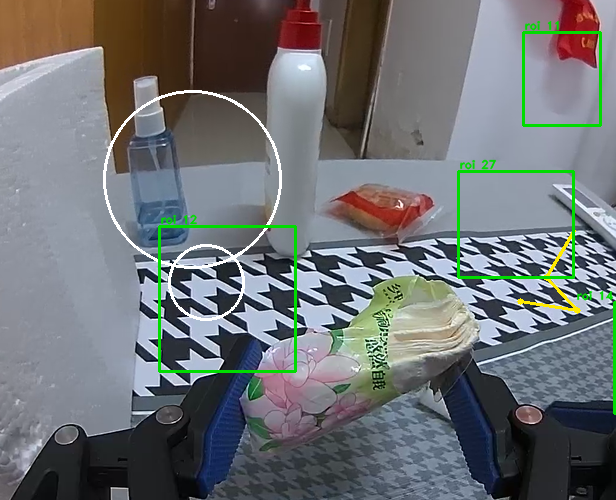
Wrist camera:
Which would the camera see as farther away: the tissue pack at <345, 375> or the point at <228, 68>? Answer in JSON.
{"value": "point at <228, 68>"}
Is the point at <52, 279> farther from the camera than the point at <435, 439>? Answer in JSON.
{"value": false}
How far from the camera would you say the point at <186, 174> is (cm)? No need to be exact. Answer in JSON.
{"value_cm": 38}
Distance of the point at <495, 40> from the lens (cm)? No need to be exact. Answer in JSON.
{"value_cm": 102}
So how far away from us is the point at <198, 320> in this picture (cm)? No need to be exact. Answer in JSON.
{"value_cm": 22}
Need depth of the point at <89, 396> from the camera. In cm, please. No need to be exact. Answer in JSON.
{"value_cm": 12}
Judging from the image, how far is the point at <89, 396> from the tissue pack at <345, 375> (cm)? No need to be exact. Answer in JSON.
{"value_cm": 10}
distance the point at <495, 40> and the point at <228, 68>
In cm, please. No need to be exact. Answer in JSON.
{"value_cm": 287}
